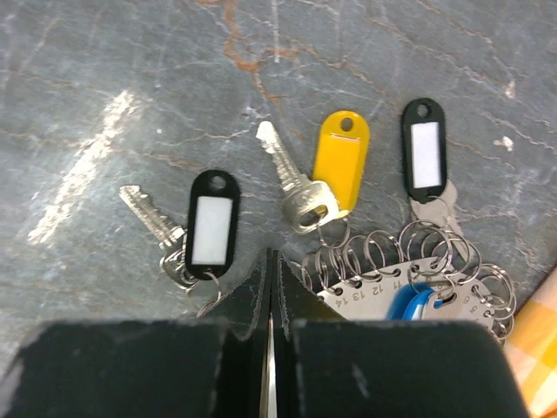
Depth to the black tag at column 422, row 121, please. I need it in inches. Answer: It's 6.1 in away.
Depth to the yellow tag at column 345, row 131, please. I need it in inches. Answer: It's 6.0 in away.
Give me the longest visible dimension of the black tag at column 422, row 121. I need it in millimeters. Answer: Looks like 48 mm.
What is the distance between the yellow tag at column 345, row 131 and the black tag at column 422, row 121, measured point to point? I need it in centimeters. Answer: Estimated: 3.7 cm.
